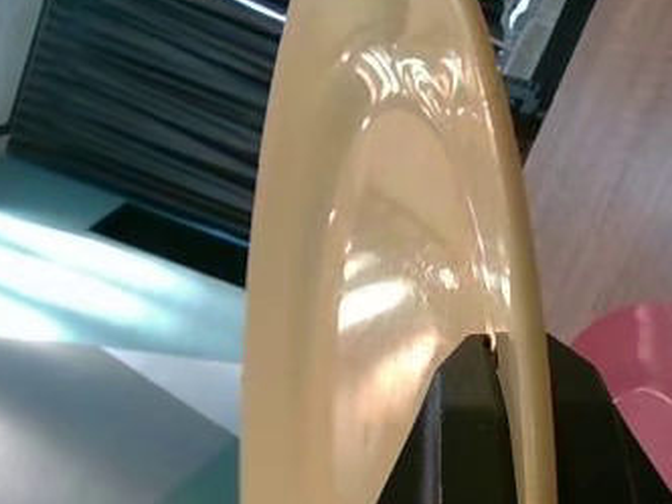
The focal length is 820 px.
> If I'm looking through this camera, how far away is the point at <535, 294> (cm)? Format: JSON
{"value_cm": 8}
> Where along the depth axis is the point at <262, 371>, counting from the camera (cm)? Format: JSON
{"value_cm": 22}
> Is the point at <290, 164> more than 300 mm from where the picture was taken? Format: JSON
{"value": false}
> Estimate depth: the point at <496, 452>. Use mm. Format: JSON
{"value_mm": 76}
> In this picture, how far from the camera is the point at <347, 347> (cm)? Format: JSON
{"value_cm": 19}
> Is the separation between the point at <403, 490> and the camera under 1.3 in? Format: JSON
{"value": false}
